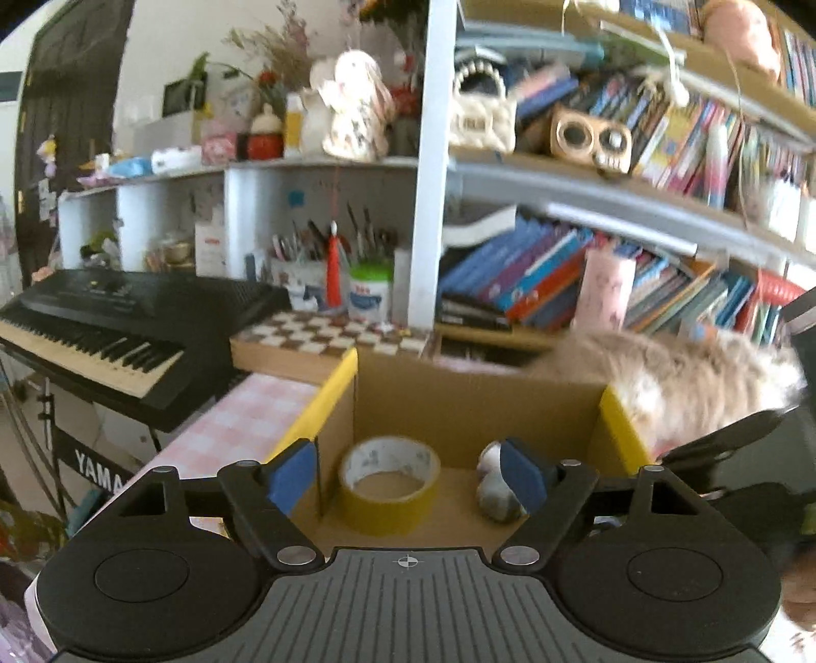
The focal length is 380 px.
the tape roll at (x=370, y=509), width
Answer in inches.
2.9
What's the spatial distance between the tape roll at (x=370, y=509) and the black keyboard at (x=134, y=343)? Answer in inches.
19.2
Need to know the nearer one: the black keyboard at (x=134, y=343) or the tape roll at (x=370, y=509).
tape roll
